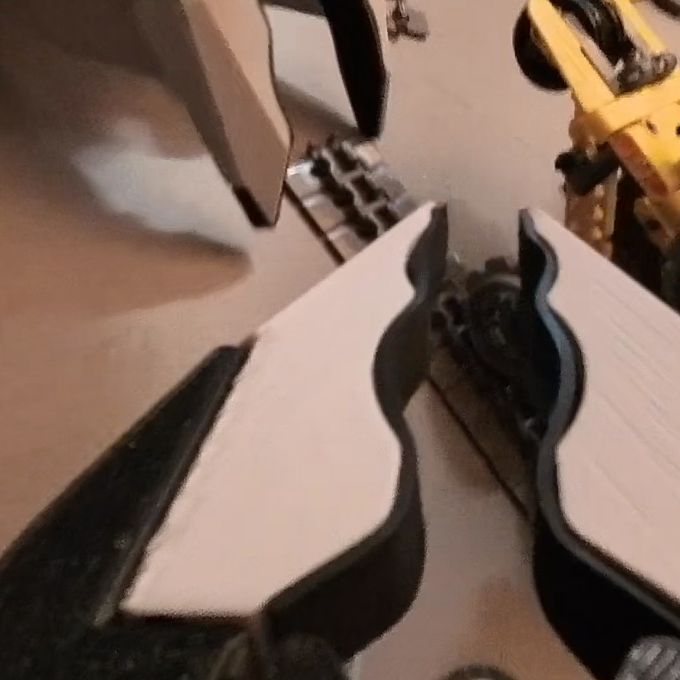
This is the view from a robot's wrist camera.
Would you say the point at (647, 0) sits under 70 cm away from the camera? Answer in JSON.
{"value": true}

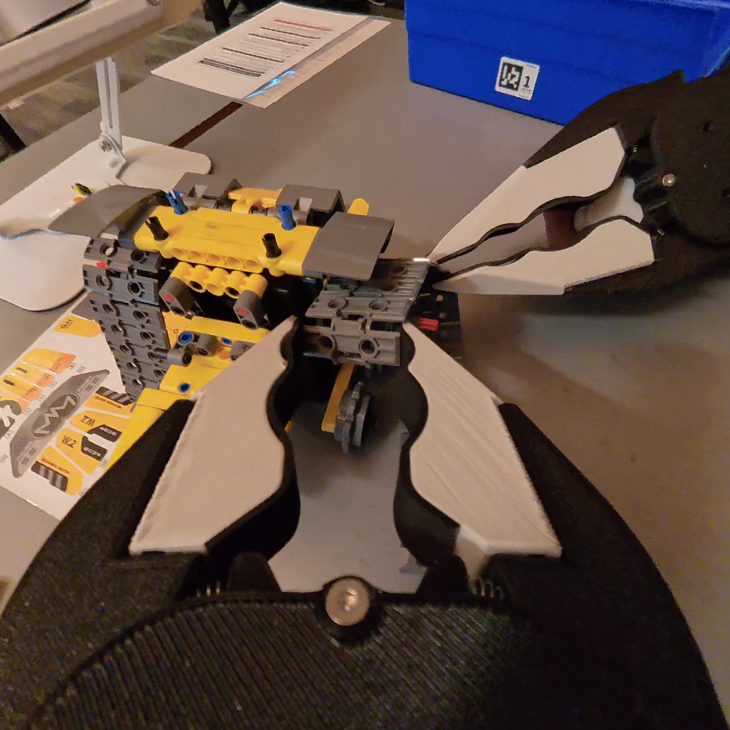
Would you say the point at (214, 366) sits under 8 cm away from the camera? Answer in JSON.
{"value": false}

